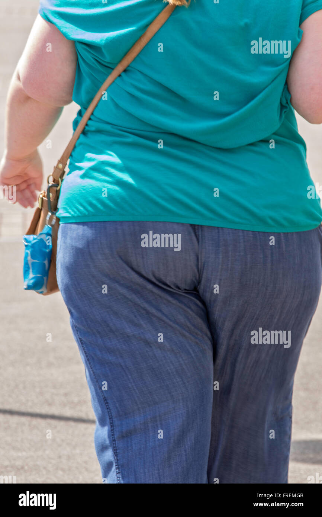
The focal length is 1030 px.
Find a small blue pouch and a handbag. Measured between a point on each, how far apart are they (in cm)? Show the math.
Small blue pouch: at (37, 260), depth ≈ 201.0 cm
Handbag: at (50, 198), depth ≈ 199.8 cm
Offset across the image ≈ 12.2 cm
Depth offset = 201.0 - 199.8 = 1.2 cm
Total distance = sqrt(offset across the image^2 + depth offset^2) = sqrt(12.2^2 + 1.2^2) = 12.3 cm
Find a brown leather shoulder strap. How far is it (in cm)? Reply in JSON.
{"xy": [108, 83], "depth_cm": 179.2}
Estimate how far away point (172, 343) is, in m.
1.787
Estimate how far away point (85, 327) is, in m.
1.809
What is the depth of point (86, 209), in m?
1.771
